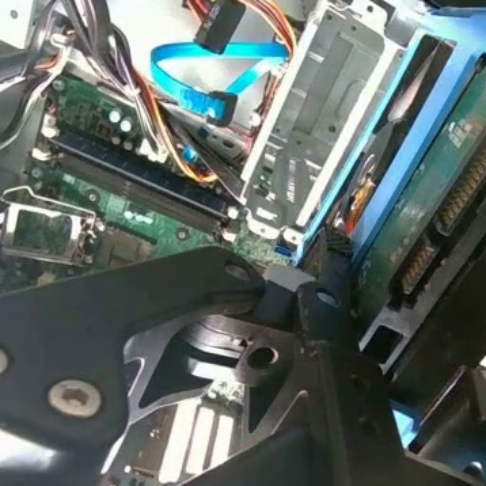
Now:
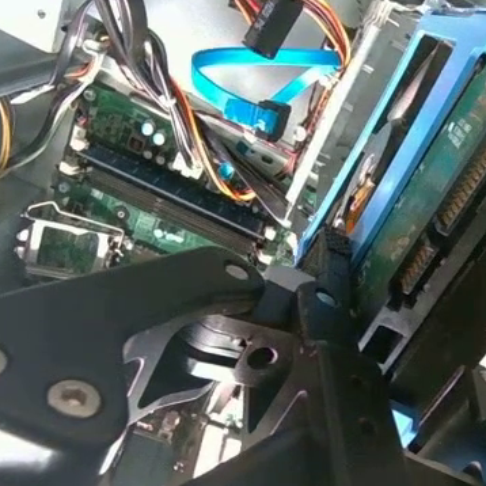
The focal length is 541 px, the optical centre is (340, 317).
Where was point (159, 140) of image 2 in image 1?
[126, 127]
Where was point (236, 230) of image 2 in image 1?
[201, 210]
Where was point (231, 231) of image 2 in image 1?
[196, 211]
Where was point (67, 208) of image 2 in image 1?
[40, 192]
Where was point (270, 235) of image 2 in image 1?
[233, 214]
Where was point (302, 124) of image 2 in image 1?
[256, 110]
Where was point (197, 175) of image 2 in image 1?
[163, 160]
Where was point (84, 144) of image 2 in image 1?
[55, 131]
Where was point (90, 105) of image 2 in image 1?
[59, 94]
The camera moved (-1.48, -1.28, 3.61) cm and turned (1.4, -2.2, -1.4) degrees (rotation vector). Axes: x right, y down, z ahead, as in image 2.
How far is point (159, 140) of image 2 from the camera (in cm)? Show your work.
Same point in image 1: (126, 127)
Lens distortion: small
Corrected for the turn = (126, 127) rotated by (-1.4, 2.2, 1.4) degrees = (156, 139)
Disparity in x = 156 - 159 = -3 px, too small to triangulate
Estimated depth: about 36.9 cm
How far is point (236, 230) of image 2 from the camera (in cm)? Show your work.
Same point in image 1: (201, 210)
Lens distortion: small
Corrected for the turn = (201, 210) rotated by (-1.4, 2.2, 1.4) degrees = (226, 222)
Disparity in x = 226 - 236 = -10 px
Pixels from centre = 226 - 340 = -114 px
Depth = (focal length * move right - pixels from centre * move ahead) / disparity = (541 * (-1.48) - (-114) * 3.61) / (-10) = (-800.68 - (-411.54)) / (-10) = -389.14 / (-10) = 38.9 cm
